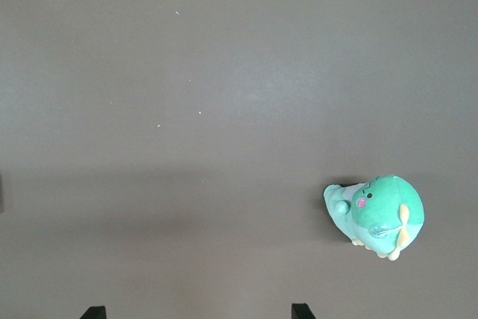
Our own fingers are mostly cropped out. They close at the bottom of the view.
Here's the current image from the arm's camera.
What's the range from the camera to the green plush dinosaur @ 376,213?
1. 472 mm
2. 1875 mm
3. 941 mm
1. 472 mm
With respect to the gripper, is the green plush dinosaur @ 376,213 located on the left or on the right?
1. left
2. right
2. right
